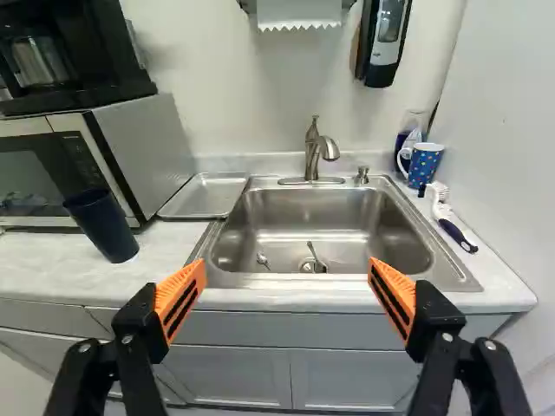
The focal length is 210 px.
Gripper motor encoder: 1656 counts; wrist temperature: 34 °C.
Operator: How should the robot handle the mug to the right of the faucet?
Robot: The robot should grasp the mug gently by its handle or body and keep it upright, as it may be breakable.
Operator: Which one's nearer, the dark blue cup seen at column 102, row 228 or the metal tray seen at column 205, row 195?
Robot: dark blue cup
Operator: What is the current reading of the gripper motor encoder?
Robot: 1656 counts
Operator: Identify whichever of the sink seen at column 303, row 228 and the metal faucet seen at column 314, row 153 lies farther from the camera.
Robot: sink
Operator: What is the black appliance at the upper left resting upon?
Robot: The black appliance is resting on top of the microwave.
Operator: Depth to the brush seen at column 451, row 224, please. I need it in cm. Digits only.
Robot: 51.8
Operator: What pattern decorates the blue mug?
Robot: Dots
